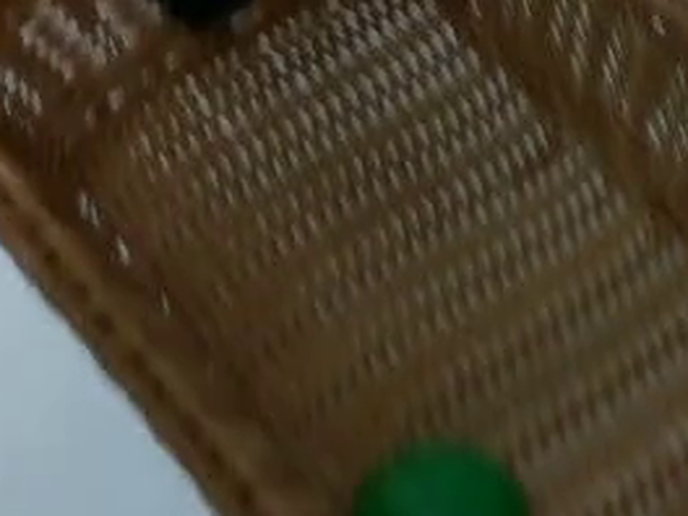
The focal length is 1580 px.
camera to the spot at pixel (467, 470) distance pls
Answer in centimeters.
approx. 46.5 cm
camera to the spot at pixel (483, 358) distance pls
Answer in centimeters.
approx. 53.8 cm
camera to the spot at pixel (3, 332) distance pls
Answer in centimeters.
approx. 62.0 cm
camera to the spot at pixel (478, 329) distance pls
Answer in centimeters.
approx. 54.6 cm
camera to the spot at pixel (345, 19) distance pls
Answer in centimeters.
approx. 64.1 cm
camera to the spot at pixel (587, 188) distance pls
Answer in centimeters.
approx. 58.2 cm
